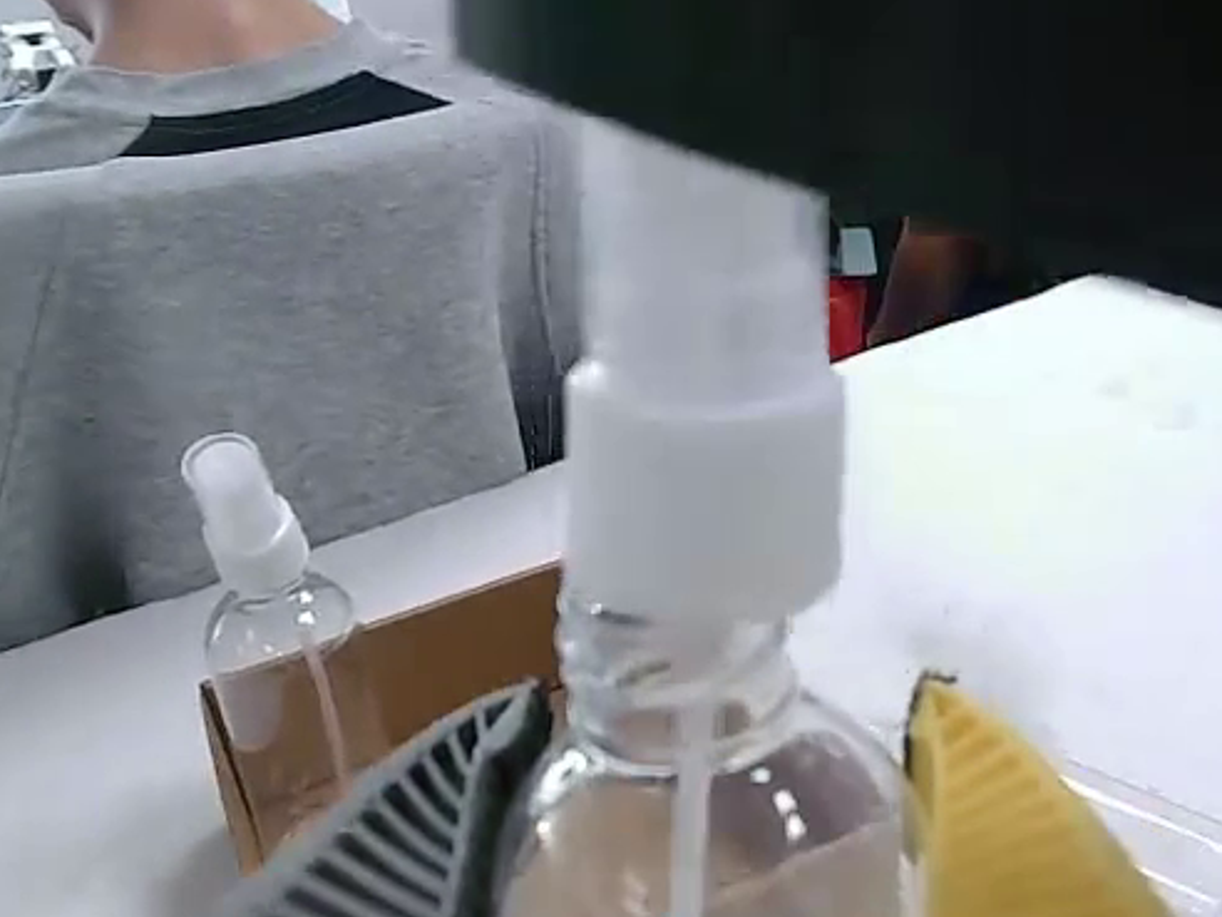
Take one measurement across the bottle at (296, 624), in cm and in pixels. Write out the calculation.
Real size ≈ 4.1 cm
Edge pixels: (208, 647), (354, 610)
Apparent size = √((354 − 208)² + (647 − 610)²) = 151 px
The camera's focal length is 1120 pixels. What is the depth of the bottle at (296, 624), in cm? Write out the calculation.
Depth = focal length × real size ÷ apparent size = 1120 × 4.1 ÷ 151 = 30.4 cm
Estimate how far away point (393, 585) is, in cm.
51.5
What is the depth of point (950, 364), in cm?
66.9
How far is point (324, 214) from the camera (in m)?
0.488
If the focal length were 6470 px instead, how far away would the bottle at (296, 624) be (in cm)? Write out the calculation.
Depth = focal length × real size ÷ apparent size = 6470 × 4.1 ÷ 151 = 175.7 cm
